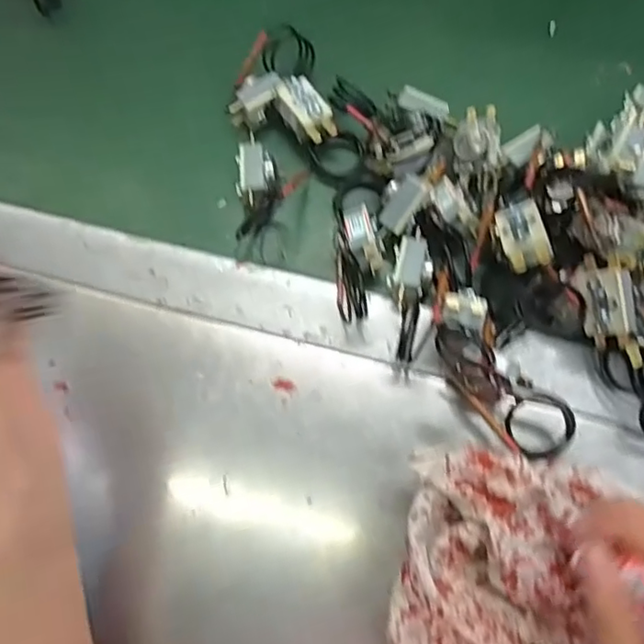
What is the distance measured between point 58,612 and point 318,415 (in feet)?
0.589

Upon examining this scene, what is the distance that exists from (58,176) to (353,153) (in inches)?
10.72

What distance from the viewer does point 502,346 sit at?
39.8 cm

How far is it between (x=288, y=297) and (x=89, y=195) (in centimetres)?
24.7

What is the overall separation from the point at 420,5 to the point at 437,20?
0.023 m

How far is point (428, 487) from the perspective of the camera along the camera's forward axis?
0.341 metres

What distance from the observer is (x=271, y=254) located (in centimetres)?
45.3

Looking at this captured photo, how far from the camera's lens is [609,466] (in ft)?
1.232

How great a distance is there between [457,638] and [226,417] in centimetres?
19.0

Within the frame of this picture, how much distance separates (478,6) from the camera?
555 mm

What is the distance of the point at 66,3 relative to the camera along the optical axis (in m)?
0.549

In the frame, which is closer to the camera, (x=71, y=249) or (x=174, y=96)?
(x=71, y=249)

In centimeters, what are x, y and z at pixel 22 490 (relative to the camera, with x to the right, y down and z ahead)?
(-14.5, 8.1, 28.9)

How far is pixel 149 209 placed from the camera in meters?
0.568

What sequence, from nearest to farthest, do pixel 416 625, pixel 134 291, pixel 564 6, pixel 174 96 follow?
pixel 416 625
pixel 134 291
pixel 564 6
pixel 174 96

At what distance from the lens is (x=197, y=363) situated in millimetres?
406

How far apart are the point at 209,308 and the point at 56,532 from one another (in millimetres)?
174

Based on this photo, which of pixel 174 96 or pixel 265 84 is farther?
pixel 174 96

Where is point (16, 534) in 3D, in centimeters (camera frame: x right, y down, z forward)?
(-14.4, 10.0, 28.3)

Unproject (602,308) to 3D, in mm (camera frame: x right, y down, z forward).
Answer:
(176, -9, 362)

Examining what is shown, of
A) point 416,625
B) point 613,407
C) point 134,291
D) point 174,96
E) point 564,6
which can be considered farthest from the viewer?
point 174,96

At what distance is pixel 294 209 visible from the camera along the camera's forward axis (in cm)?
46.0

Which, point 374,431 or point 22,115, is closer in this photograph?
point 374,431
